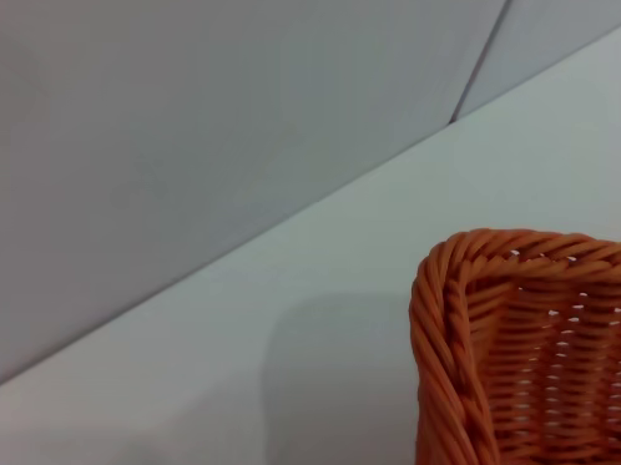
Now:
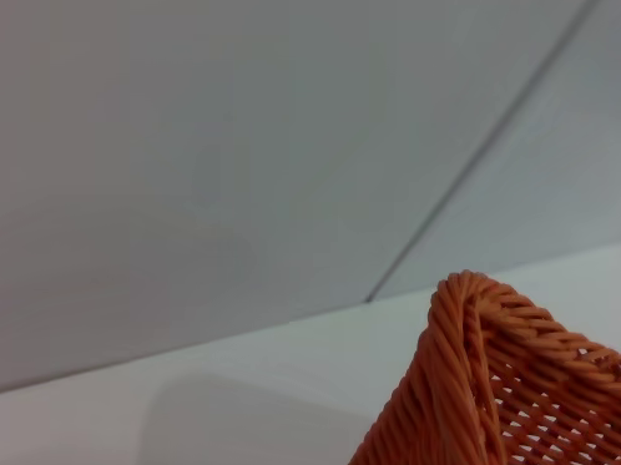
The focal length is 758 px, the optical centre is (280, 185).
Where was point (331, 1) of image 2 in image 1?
out of view
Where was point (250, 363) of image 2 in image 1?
[340, 231]
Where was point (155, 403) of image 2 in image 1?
[248, 303]
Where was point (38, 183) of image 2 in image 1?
[12, 140]
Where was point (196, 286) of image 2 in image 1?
[253, 176]
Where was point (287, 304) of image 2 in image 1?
[366, 158]
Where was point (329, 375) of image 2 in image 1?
[432, 220]
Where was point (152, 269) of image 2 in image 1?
[195, 178]
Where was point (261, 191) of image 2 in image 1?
[290, 57]
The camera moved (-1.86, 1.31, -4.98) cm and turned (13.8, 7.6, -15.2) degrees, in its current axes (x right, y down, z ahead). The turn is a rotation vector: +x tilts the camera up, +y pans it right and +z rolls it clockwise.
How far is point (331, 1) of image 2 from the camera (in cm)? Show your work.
Same point in image 1: out of view, so can't triangulate
Depth ≈ 23.5 cm
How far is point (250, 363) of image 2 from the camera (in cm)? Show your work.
Same point in image 1: (340, 231)
Lens distortion: small
Without the rotation = (340, 231) rotated by (-13.8, -7.6, 15.2) degrees = (201, 420)
Parallax in y = 420 - 363 = 57 px
Pixels from centre = 420 - 185 = 235 px
Depth = (focal length · move down - pixels from centre · move ahead) / parallax = (758 · 1.31 - 235 · (-4.98)) / 57 = (992.98 - (-1170.3)) / 57 = 2163.28 / 57 = 38.0 cm
